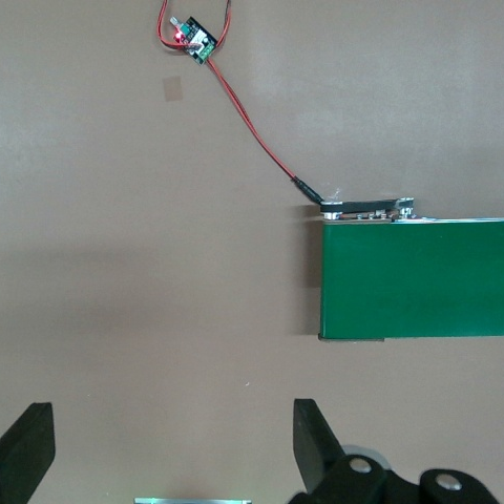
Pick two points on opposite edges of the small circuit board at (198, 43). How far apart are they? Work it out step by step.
Real size ~ 5.2 cm
Edges: (180, 25), (209, 54)
Size in the image = sqrt((209 - 180)**2 + (54 - 25)**2) = 41 px
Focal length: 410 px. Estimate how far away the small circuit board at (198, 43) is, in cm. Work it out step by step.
Depth = focal length * real size / size in the image = 410 * 5.2 / 41 = 52.0 cm
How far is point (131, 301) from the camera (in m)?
0.60
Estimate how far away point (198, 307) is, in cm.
60.1
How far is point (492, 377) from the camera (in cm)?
59.9
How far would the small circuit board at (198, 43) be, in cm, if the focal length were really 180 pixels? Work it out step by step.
Depth = focal length * real size / size in the image = 180 * 5.2 / 41 = 22.8 cm
